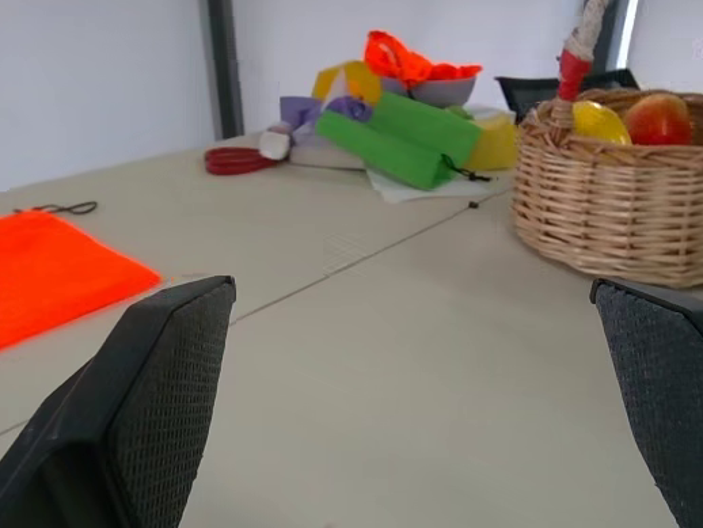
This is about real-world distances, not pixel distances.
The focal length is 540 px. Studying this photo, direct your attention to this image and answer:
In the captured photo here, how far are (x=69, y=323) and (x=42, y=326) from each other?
0.051 ft

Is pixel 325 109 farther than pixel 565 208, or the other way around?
pixel 325 109

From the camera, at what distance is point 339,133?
1.965 ft

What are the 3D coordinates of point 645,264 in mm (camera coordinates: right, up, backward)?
(206, 0, -369)

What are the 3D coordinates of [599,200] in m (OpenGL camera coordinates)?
(0.173, 0.045, -0.370)

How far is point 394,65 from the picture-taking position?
0.673m

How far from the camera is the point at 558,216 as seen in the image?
394 mm

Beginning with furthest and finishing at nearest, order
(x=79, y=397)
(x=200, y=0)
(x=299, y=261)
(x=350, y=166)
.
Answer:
(x=200, y=0), (x=350, y=166), (x=299, y=261), (x=79, y=397)

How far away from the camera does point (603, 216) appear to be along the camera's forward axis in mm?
372

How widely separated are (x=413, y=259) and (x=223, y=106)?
0.700m

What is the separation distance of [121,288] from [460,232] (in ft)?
0.903

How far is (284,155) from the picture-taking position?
0.639 m

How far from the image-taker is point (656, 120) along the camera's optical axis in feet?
1.412

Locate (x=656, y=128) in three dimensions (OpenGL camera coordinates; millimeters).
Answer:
(250, 112, -429)

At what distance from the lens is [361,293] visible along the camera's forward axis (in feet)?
1.230

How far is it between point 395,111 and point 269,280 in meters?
0.342

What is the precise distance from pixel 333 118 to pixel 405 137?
0.089m

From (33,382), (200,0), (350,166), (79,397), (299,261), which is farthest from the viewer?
(200,0)

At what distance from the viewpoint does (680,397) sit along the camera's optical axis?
2.95 inches

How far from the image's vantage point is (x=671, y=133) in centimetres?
42.6

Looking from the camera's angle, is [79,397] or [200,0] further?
[200,0]

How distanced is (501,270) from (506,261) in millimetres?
18

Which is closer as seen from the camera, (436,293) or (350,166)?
(436,293)
